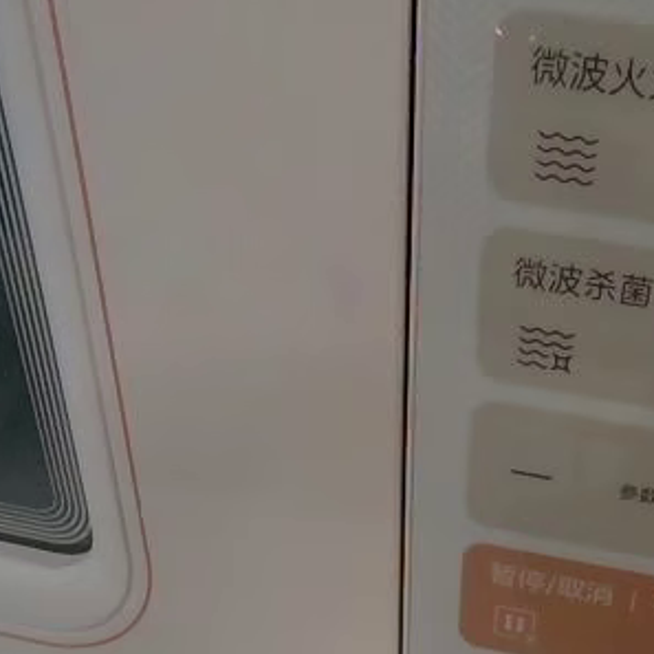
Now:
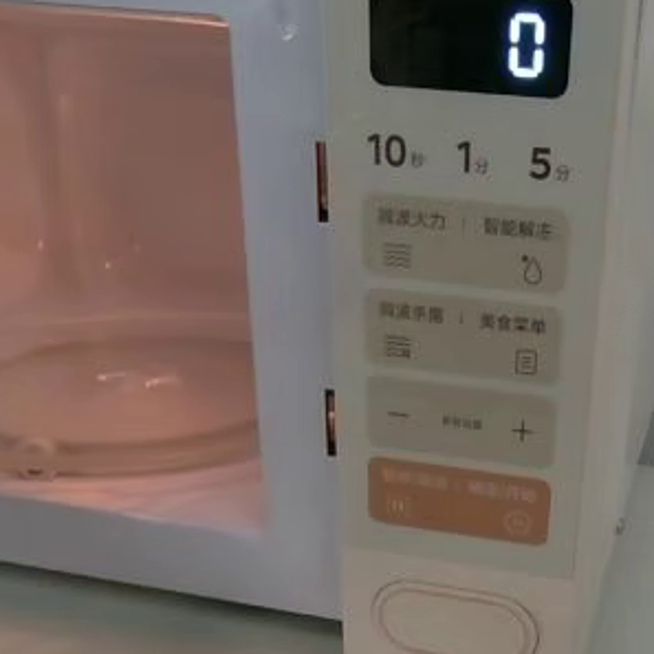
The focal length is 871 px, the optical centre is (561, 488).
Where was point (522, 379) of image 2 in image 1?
out of view
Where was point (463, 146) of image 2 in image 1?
out of view
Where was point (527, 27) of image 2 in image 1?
out of view
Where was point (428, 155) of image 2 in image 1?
out of view
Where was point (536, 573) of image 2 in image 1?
out of view
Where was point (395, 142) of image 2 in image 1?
out of view
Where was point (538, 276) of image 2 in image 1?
out of view
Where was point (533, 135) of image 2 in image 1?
out of view
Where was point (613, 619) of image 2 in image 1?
out of view
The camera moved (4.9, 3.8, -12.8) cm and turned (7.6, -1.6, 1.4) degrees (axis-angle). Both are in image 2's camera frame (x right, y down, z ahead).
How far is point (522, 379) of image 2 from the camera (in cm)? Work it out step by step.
In image 1: out of view, so can't triangulate
Estimated depth ≈ 25.2 cm
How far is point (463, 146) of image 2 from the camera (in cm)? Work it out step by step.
In image 1: out of view, so can't triangulate
Estimated depth ≈ 22.8 cm
